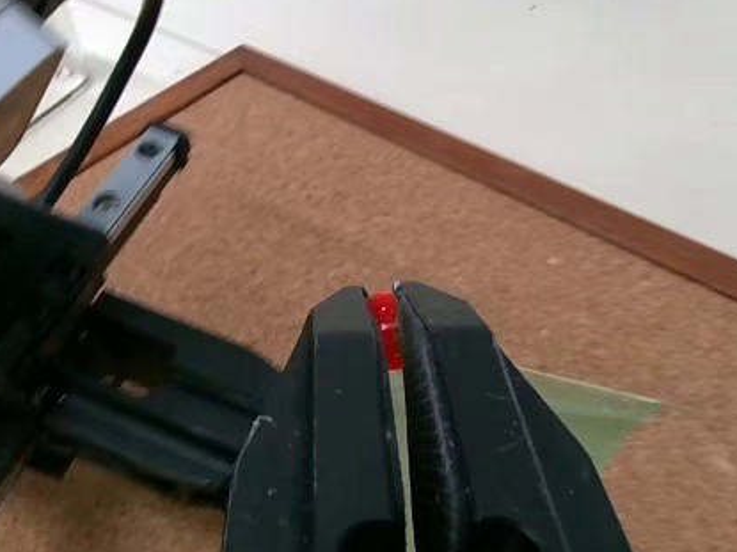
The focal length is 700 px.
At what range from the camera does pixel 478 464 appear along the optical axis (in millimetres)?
64

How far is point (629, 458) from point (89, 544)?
0.503 ft

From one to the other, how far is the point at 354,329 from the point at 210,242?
196 millimetres

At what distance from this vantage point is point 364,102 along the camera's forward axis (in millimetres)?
325

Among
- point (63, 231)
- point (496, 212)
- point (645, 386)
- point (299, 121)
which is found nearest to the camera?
point (63, 231)

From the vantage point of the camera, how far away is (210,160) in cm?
30.1

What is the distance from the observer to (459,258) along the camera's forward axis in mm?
261

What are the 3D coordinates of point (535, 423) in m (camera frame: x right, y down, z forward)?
(0.016, 0.015, 0.071)

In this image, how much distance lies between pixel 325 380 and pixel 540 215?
0.22 m

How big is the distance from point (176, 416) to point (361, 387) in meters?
0.08

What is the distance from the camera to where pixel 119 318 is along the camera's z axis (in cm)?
14.4

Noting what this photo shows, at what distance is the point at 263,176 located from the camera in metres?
0.29

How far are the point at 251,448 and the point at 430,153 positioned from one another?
246mm

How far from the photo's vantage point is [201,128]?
0.32 metres

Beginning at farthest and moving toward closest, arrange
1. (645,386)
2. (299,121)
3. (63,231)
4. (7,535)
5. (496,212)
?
1. (299,121)
2. (496,212)
3. (645,386)
4. (7,535)
5. (63,231)

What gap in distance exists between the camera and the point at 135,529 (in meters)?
0.19

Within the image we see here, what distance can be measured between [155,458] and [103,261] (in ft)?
0.13

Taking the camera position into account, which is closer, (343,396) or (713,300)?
(343,396)

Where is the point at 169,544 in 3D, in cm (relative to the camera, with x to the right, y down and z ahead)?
(-5.4, 7.3, 18.8)

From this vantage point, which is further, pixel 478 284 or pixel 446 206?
pixel 446 206

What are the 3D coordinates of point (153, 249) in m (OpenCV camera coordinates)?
(-0.083, -0.010, 0.264)

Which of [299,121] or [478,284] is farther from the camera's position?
[299,121]

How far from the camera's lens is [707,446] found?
0.21 meters
